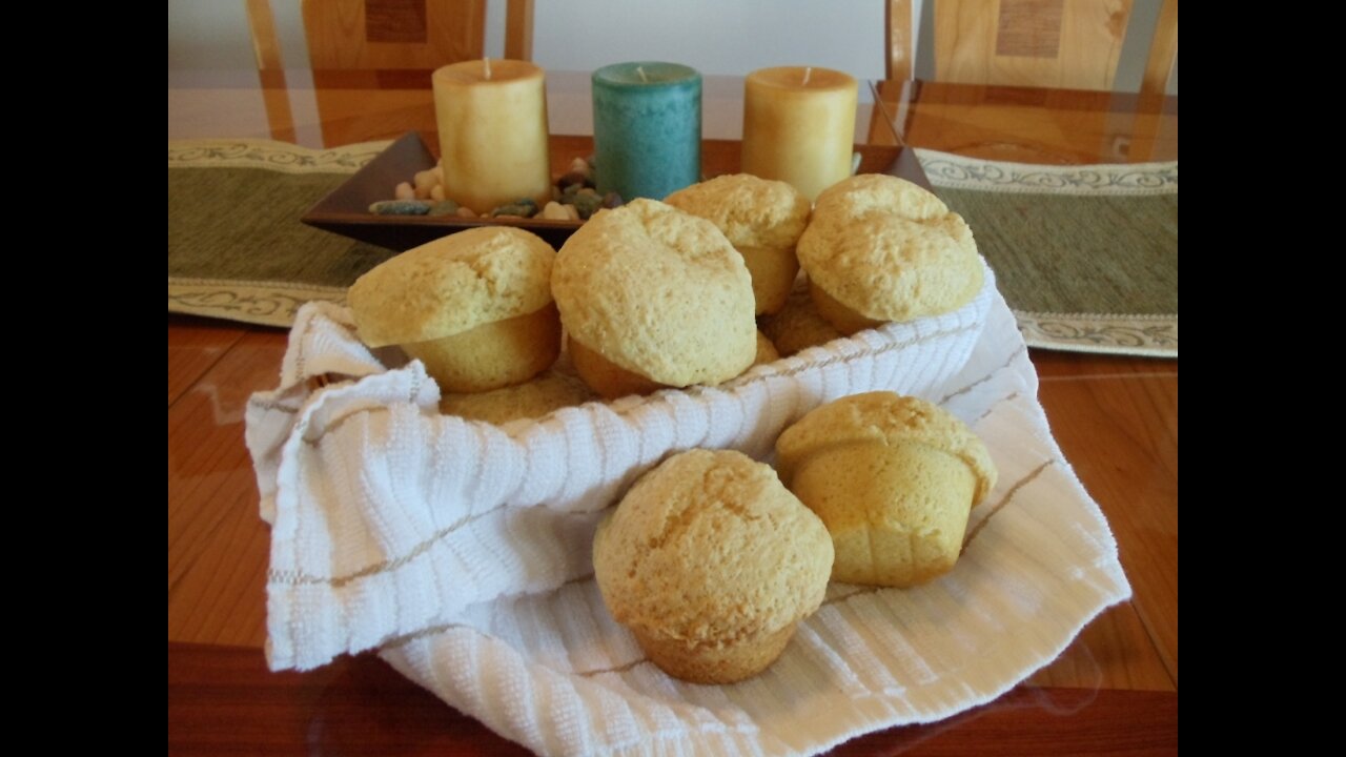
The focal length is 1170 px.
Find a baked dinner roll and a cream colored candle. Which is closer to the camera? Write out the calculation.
Baked dinner roll: at (712, 566), depth ≈ 39.9 cm
Cream colored candle: at (493, 133), depth ≈ 72.0 cm
Depths: 39.9 < 72.0
Closer: baked dinner roll
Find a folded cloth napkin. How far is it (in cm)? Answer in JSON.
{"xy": [544, 488], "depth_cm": 43.0}
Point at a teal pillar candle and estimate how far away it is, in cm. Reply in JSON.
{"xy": [647, 128], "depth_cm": 72.4}
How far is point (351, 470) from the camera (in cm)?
41.1
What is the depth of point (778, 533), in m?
0.41
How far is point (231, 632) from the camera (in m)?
0.43
